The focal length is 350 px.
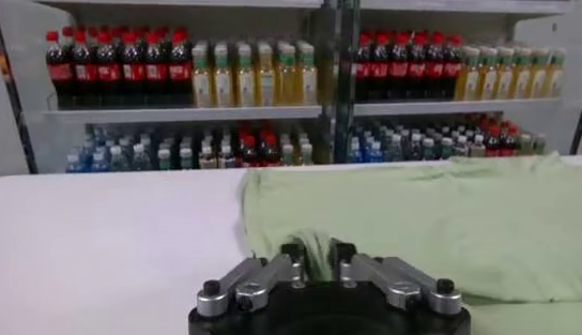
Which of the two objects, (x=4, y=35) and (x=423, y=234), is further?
(x=4, y=35)

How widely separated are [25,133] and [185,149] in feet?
1.53

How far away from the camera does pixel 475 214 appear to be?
39.9cm

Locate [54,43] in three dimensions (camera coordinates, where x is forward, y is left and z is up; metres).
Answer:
(1.068, 0.720, 0.376)

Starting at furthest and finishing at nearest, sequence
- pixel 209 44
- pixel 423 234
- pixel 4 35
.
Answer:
pixel 209 44 > pixel 4 35 > pixel 423 234

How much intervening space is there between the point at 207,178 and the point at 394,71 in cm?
98.2

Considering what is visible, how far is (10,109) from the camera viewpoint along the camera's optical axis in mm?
1667

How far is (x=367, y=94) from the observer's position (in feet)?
4.20

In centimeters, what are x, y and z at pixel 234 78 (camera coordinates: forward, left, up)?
(120.3, 19.1, 30.2)

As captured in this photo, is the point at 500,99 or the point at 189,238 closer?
the point at 189,238

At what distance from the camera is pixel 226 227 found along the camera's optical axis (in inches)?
15.09

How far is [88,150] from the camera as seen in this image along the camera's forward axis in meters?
1.25

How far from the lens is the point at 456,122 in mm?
1560

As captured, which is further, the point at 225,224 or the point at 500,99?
the point at 500,99

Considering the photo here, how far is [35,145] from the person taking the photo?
1112mm

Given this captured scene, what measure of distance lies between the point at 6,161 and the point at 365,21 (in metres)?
1.84

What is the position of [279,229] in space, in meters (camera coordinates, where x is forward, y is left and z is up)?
(0.377, 0.012, -0.066)

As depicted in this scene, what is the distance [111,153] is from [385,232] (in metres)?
1.08

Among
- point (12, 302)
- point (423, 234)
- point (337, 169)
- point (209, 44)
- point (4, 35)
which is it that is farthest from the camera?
point (209, 44)

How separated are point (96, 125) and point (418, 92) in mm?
1261

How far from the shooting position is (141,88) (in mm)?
1151

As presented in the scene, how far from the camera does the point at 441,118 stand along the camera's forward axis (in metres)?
1.57

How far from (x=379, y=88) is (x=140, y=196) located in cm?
104.0
